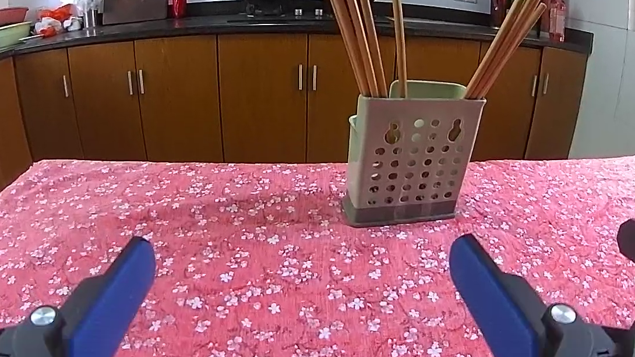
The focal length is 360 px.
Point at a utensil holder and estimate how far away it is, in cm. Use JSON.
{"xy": [411, 146], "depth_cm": 34.2}
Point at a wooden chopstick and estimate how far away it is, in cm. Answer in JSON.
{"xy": [339, 7], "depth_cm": 26.2}
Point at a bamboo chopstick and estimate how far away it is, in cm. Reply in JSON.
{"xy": [375, 43], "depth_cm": 28.7}
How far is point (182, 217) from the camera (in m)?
0.376
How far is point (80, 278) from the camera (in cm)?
26.7
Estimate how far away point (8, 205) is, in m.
0.349
